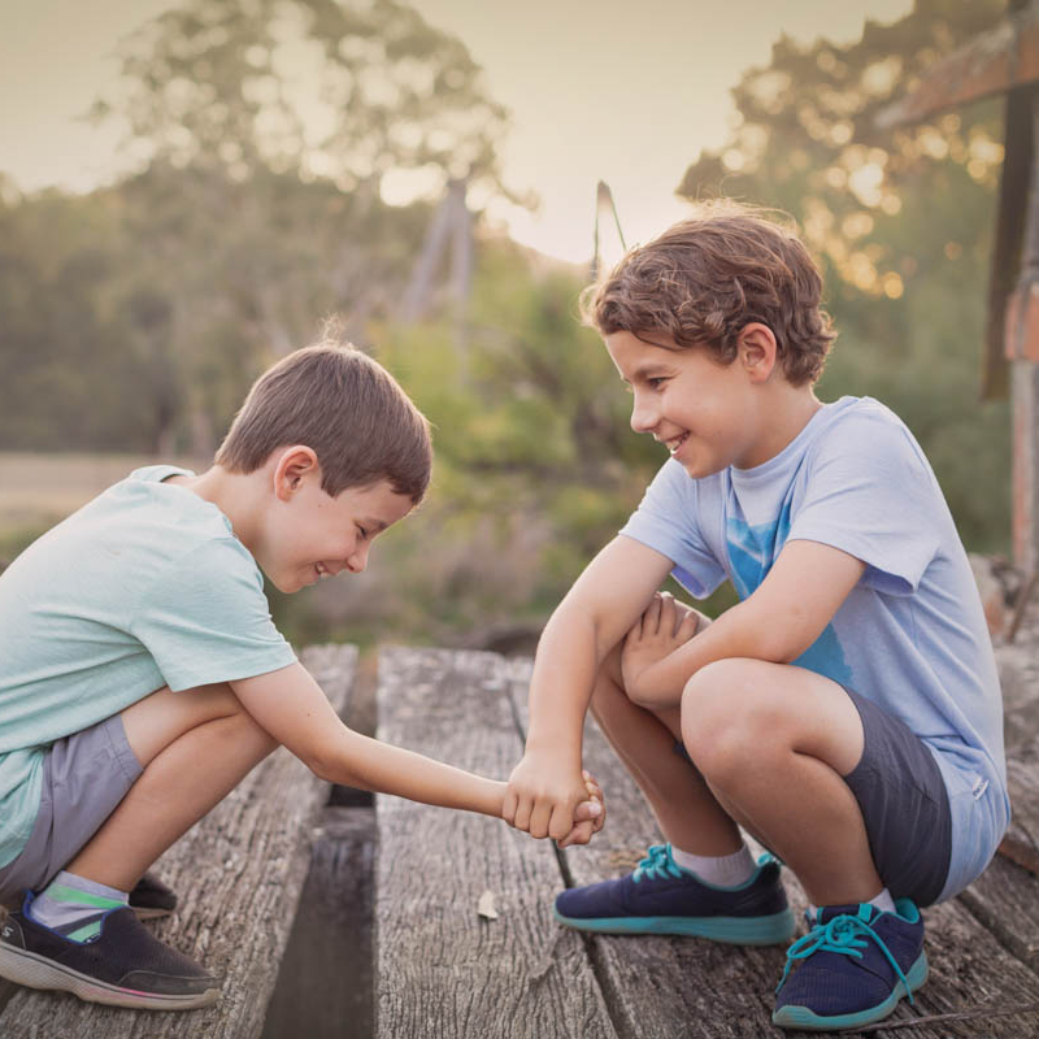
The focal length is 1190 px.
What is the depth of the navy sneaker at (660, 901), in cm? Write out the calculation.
Opposite edges: (555, 899), (794, 918)
True span parallel to the image plane ≈ 35.6 cm
Span in pixels = √((794 − 555)² + (918 − 899)²) = 240 px
Depth = focal length × true span / span in pixels = 1190 × 35.6 / 240 = 176.5 cm
